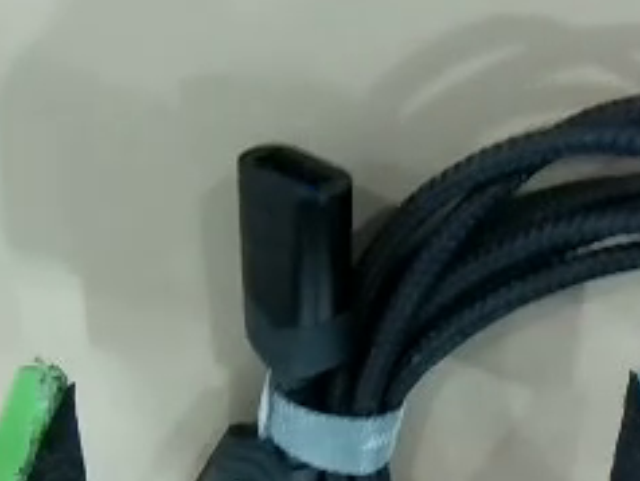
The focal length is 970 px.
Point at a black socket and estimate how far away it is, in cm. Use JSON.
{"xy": [289, 229], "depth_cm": 13.3}
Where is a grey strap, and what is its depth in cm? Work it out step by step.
Location: (329, 433)
Edges: (260, 421), (397, 445)
Size in pixels = √((397 − 260)² + (445 − 421)²) = 139 px
Actual size ≈ 2.2 cm
Depth = focal length × actual size ÷ size in pixels = 970 × 2.2 ÷ 139 = 15.4 cm
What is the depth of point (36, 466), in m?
0.110
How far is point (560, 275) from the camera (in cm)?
14.4
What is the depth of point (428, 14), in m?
0.142
